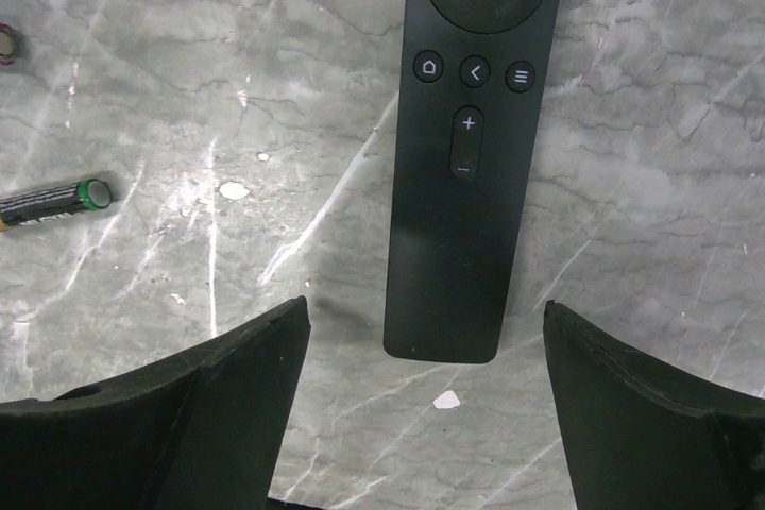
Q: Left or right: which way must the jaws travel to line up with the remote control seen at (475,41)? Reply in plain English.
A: Hmm, right.
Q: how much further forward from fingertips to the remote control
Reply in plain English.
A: 0.03 metres.
